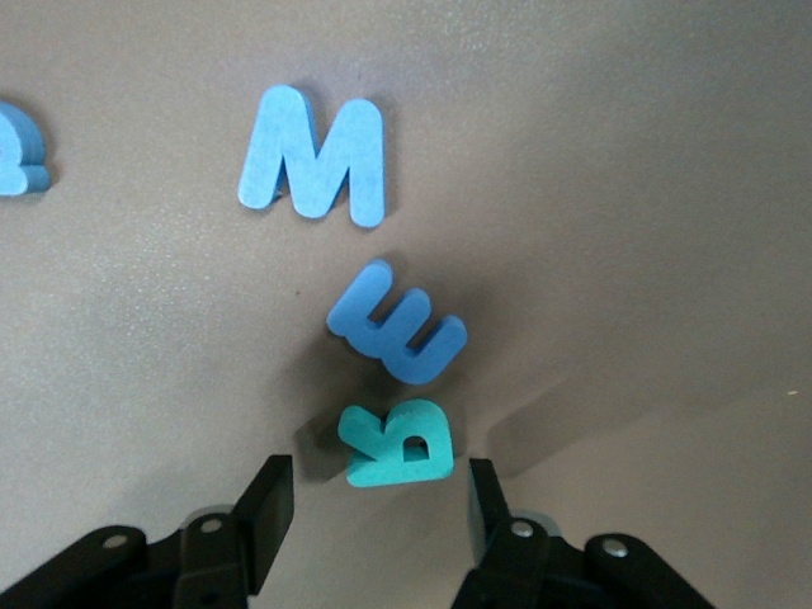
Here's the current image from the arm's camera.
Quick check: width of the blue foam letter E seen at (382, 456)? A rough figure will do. roughly 30 mm
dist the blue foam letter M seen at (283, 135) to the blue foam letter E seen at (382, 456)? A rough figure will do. I get 96 mm.
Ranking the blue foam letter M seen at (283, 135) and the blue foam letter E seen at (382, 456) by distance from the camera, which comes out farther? Probably the blue foam letter E.
